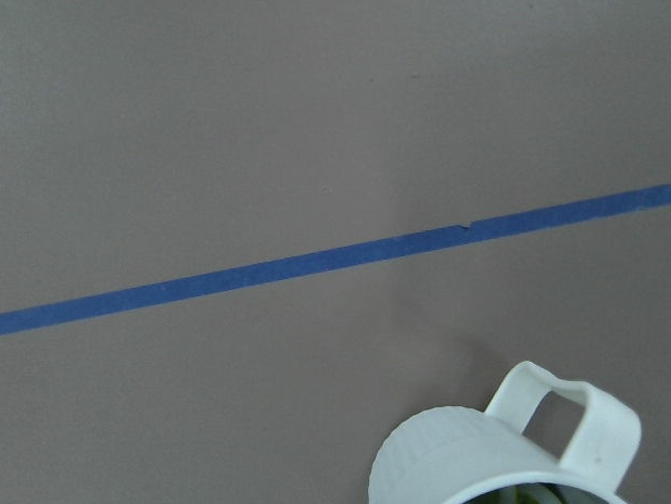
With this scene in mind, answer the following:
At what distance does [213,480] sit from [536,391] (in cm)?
15.3

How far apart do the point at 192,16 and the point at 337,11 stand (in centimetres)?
7.1

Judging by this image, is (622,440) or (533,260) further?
(533,260)

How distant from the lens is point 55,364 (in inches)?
9.35

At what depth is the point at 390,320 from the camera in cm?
23.9

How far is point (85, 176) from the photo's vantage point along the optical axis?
24.4 centimetres

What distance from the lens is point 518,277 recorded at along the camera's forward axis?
0.790 feet

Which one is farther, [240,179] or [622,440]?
[240,179]

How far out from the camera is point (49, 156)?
0.245m

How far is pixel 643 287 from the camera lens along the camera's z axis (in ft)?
0.788

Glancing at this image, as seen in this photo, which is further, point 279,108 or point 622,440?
point 279,108

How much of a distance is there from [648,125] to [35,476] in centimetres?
33.8

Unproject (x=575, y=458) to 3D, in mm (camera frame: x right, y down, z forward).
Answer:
(81, 69, 168)

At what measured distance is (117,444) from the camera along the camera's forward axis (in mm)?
235

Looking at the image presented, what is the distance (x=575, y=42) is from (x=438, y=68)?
0.070 m

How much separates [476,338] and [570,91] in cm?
12.9

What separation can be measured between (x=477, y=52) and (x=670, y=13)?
0.100m

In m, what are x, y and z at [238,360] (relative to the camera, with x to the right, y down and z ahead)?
(-0.046, 0.051, 0.238)

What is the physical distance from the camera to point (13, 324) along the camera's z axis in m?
0.239

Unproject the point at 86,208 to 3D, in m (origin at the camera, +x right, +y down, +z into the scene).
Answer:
(-0.120, -0.021, 0.243)

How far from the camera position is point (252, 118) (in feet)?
0.808
